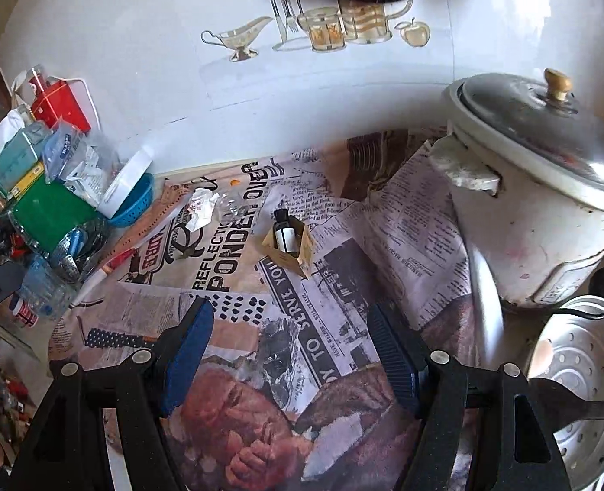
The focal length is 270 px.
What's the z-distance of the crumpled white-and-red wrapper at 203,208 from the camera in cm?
45.5
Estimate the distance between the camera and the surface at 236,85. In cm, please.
39.6
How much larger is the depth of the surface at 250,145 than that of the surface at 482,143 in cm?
33.4
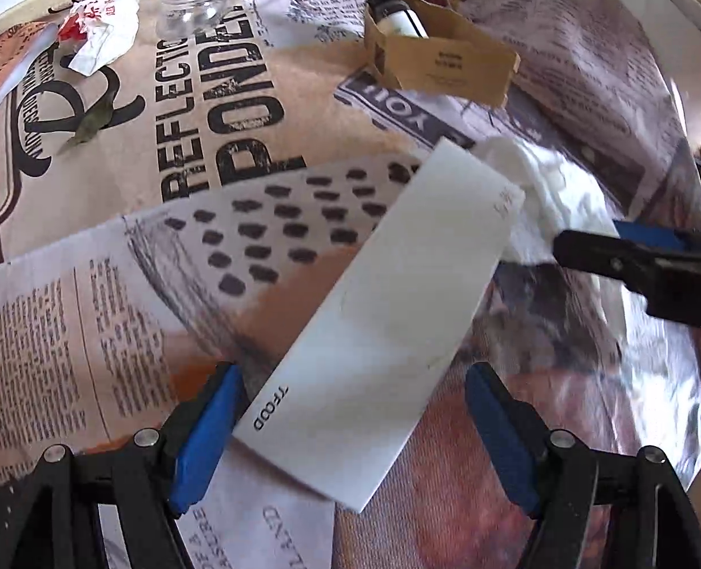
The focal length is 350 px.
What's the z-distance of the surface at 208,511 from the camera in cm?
9.6
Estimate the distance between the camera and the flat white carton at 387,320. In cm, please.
11.2
